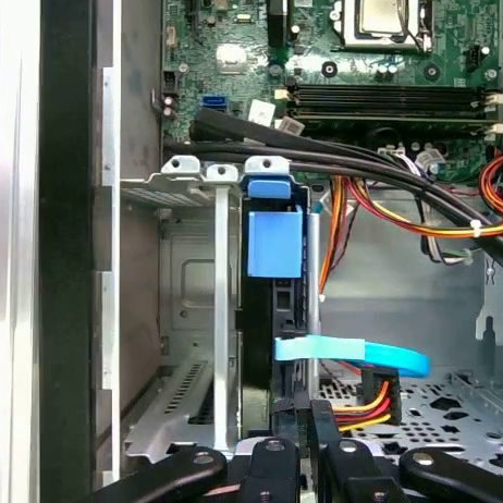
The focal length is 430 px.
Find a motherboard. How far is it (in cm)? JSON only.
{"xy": [380, 64], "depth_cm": 31.4}
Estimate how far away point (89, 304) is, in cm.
15.6
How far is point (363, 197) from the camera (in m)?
0.256
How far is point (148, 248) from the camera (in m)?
0.296
